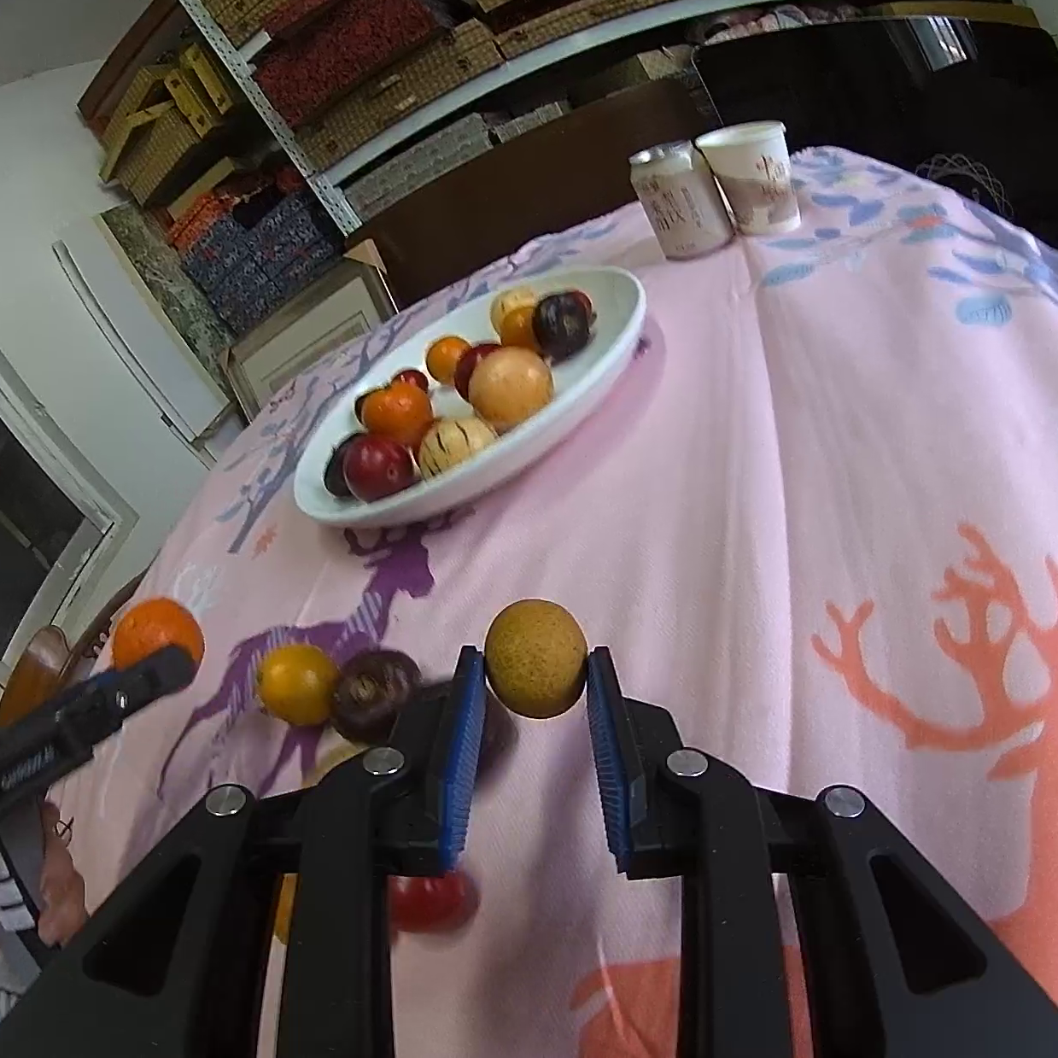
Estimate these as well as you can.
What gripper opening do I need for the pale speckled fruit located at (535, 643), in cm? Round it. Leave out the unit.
2

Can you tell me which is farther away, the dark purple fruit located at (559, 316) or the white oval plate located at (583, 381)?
dark purple fruit

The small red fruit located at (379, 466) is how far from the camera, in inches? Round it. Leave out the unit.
11

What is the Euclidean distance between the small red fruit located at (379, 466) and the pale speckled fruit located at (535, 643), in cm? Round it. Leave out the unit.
19

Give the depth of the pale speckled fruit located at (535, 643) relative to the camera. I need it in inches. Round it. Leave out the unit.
5

